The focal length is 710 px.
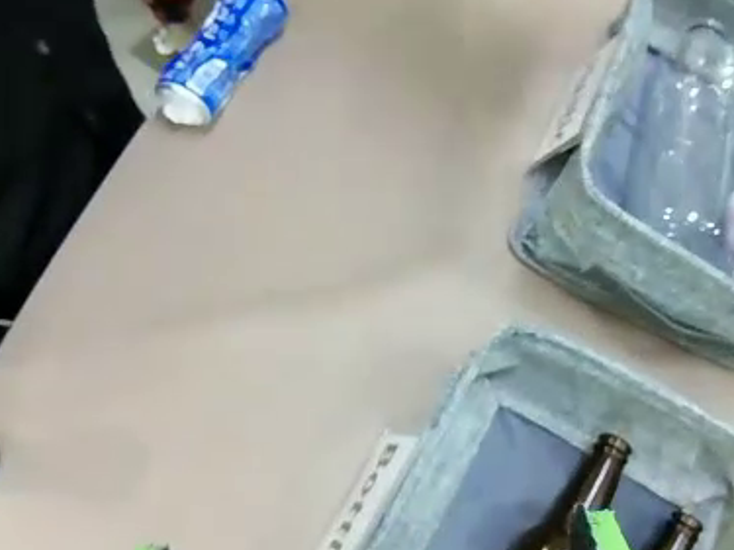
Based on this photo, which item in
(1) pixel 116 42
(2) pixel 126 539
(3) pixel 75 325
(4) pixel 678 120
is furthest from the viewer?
(1) pixel 116 42

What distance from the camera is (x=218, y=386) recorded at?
0.49 meters

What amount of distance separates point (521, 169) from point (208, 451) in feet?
1.05

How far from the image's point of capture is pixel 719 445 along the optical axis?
422 mm

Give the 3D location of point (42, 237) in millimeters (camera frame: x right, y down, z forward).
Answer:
(-274, -37, 559)

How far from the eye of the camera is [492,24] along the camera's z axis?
0.61 meters

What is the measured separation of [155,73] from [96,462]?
1393 millimetres

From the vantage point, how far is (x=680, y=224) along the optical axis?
53.0cm

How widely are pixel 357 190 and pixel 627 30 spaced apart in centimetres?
23.6

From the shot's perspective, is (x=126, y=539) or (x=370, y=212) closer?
(x=126, y=539)

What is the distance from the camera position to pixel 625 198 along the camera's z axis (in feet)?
1.76

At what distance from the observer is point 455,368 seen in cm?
49.4

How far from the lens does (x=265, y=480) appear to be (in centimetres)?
46.5

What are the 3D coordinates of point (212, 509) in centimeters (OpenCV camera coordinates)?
(-10.5, 15.9, 45.7)

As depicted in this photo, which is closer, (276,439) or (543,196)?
(276,439)

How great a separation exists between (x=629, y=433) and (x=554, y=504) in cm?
7.2

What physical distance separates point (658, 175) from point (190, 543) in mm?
457

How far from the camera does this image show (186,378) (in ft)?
1.61

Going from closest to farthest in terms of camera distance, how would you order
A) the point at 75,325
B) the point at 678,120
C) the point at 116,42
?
the point at 75,325, the point at 678,120, the point at 116,42

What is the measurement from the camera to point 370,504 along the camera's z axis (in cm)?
42.2

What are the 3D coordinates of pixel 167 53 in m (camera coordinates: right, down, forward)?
(-0.474, -0.544, 1.622)

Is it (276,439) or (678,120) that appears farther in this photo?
(678,120)

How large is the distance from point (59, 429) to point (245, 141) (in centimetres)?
26.6
